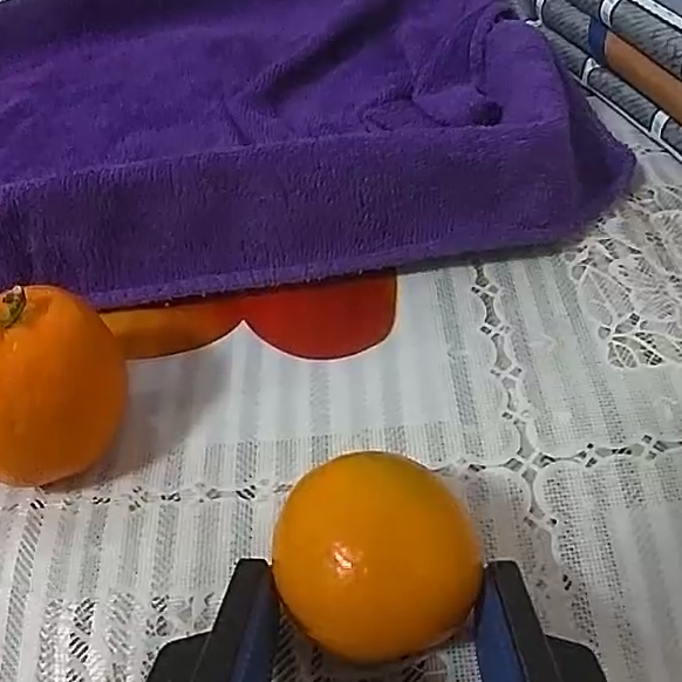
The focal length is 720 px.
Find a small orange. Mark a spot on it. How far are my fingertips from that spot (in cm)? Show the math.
Where the fingertips would meet: pixel (382, 596), depth ≈ 12.9 cm
Small orange: pixel (377, 572), depth ≈ 10.2 cm
Ahead = object depth - fingertip depth = 10.2 - 12.9 = -2.7 cm
Right of the fingertips ≈ -0.1 cm
Down from the fingertips ≈ -1.1 cm
Straight-line distance = √(ahead² + right² + down²) = √((-2.7)² + (-0.1)² + (-1.1)²) = 2.9 cm
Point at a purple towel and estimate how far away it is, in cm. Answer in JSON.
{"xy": [333, 107], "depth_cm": 22.9}
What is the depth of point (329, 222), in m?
0.17
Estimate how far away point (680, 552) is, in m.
0.13
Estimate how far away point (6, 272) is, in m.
0.17
